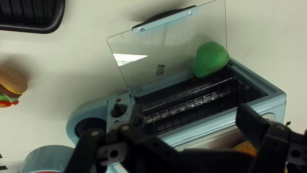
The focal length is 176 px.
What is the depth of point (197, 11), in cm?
34.2
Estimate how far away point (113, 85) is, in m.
0.455
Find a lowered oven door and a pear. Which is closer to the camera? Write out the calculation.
Lowered oven door: pixel (172, 51), depth: about 43.6 cm
Pear: pixel (211, 60), depth: about 35.0 cm
Depths: 35.0 < 43.6
Answer: pear
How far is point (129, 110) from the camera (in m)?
0.379
